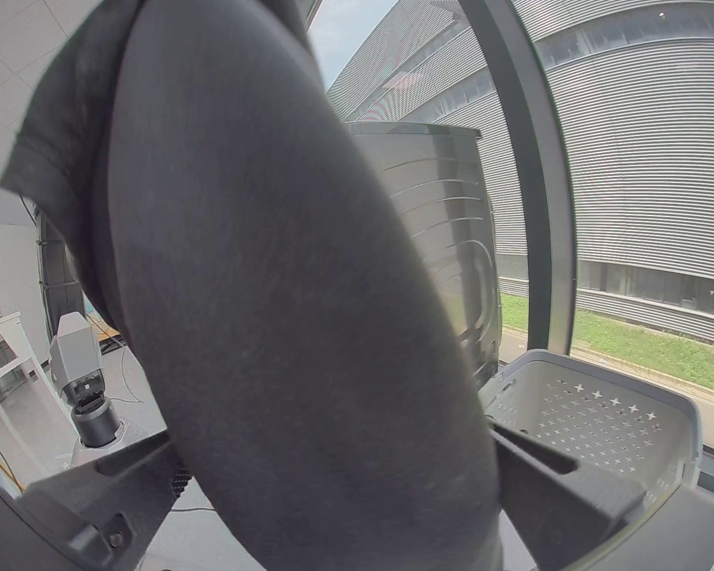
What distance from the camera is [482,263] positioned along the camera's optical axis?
1.965 ft

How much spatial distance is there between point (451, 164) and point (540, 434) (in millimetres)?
695

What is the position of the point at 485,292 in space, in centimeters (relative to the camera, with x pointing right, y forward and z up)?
(34.3, 62.3, -1.7)

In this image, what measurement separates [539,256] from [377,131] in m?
0.47

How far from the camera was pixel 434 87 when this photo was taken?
0.77 m

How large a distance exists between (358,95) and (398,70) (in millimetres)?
279

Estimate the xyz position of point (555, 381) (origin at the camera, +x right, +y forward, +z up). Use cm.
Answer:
(44.9, 45.0, -21.1)

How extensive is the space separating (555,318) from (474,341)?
0.24 m

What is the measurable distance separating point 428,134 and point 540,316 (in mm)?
523

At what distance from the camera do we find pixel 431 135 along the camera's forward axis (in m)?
0.47

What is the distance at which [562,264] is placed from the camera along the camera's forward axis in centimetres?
54.3

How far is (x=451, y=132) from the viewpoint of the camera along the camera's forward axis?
0.50m

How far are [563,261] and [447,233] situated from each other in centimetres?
34.8

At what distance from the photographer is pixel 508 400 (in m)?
0.48

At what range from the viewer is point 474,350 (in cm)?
63.4

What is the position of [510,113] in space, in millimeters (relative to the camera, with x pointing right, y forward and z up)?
(360, 456, 396)

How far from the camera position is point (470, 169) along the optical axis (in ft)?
1.78

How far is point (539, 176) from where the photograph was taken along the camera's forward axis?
1.524 feet
